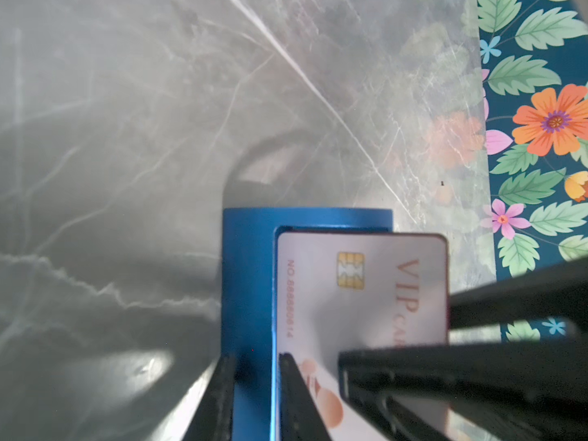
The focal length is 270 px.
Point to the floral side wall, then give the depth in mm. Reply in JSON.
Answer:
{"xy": [562, 135], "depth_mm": 430}

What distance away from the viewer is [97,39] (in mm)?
72

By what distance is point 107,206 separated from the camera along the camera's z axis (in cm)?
7.5

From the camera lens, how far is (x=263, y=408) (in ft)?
0.288

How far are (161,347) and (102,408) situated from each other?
0.021 metres

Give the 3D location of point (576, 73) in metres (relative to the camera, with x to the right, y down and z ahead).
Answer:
(0.364, -0.180, 0.404)

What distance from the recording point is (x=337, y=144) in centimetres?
15.8

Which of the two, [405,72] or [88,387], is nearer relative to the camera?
[88,387]

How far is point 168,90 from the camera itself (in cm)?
8.7

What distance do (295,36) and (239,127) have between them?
5.9cm

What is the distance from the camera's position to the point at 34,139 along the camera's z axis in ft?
0.203

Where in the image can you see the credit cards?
(361, 289)

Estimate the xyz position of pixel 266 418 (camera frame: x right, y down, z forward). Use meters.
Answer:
(-0.009, 0.058, 0.087)

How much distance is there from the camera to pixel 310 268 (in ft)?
0.281

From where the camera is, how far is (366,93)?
0.598 feet

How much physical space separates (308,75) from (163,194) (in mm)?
96

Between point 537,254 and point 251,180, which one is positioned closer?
point 251,180

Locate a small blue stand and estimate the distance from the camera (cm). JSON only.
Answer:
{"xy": [246, 263], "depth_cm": 9.4}

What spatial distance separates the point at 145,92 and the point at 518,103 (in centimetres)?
53.6

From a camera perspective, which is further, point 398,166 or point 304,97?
point 398,166
